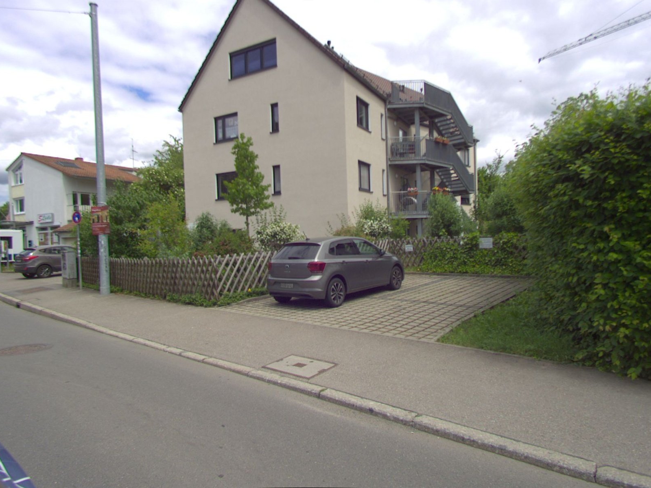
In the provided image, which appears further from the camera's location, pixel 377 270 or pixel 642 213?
pixel 377 270

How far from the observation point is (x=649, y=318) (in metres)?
3.88

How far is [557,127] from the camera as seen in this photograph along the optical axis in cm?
483

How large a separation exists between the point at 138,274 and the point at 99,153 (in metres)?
3.94

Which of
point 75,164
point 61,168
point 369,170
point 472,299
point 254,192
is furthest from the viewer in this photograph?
point 75,164

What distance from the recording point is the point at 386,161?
21.1 m

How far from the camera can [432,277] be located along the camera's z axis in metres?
12.6

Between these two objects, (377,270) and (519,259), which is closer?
(377,270)

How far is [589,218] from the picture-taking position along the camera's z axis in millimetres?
4418

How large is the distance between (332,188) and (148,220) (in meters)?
7.40

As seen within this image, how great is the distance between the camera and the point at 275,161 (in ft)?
60.4

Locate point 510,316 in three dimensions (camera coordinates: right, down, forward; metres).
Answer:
(3.01, 1.14, 6.75)

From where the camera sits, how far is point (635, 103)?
3.88 m

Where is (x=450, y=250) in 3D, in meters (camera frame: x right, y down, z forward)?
(3.97, 0.21, 13.06)

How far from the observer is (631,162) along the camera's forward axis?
387cm

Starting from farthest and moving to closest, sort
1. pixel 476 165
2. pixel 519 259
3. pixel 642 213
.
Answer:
1. pixel 476 165
2. pixel 519 259
3. pixel 642 213

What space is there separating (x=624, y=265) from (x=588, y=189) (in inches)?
31.6

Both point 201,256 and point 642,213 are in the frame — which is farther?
point 201,256

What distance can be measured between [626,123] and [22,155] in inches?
1833

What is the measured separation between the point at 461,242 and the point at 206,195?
42.6 ft

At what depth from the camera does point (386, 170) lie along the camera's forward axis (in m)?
21.0

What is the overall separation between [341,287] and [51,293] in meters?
10.8

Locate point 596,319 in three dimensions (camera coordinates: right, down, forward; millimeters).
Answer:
(2979, 809, 4587)
